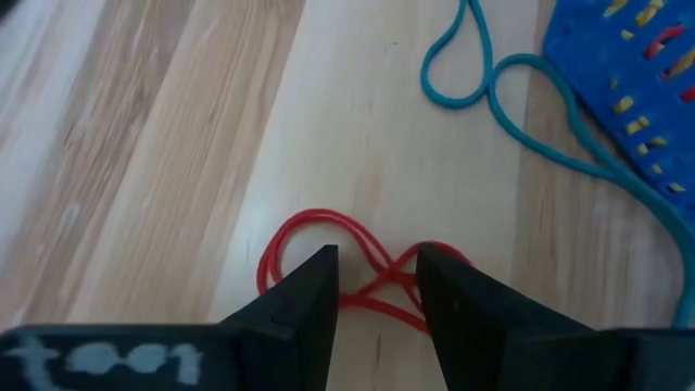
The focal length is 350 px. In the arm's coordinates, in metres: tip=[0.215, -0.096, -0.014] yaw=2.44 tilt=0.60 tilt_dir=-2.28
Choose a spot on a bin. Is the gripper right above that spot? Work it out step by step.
Bin: at (630, 65)
Spot straight below the gripper: (382, 260)
Gap right in the image ≈ 0.064 m
Gap up in the image ≈ 0.049 m
Image right, in the arm's axes = (cos(yaw), sin(yaw)) = (cos(2.44), sin(2.44)) = (-0.764, 0.645)
Image up, in the arm's axes = (-sin(yaw), cos(yaw)) = (-0.645, -0.764)
Move = gap right × image right + gap up × image up = 0.064 × (-0.764, 0.645) + 0.049 × (-0.645, -0.764) = (-0.081, 0.004) m
New position = tip + move = (0.215, -0.096) + (-0.081, 0.004) = (0.134, -0.092) m
Length of the move = √((-0.081)² + 0.004²) = 0.081 m
Lined up (within 0.02 m)? 0.081 ≥ 0.02, so no
